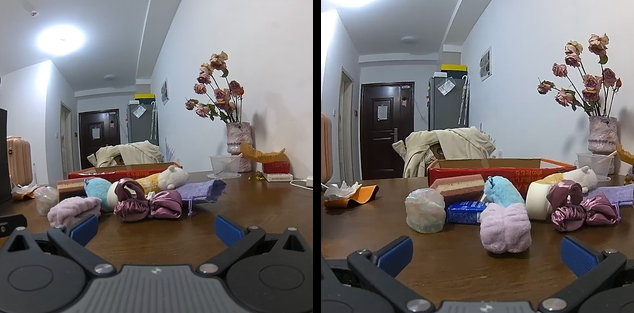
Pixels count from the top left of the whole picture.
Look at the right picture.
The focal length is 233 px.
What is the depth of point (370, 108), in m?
4.249
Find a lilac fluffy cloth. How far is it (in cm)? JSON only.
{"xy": [506, 230], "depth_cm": 24.6}
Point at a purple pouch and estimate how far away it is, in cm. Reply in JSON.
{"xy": [619, 192], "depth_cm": 37.0}
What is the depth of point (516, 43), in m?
1.705
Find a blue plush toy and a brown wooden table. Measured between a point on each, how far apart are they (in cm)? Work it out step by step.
Blue plush toy: pixel (502, 192), depth ≈ 35.5 cm
Brown wooden table: pixel (343, 240), depth ≈ 27.0 cm
Gap across the image ≈ 23.2 cm
Depth gap = 35.5 − 27.0 = 8.5 cm
Total distance = √(gap across the image² + depth gap²) = √(23.2² + 8.5²) = 24.7 cm
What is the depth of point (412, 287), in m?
0.190
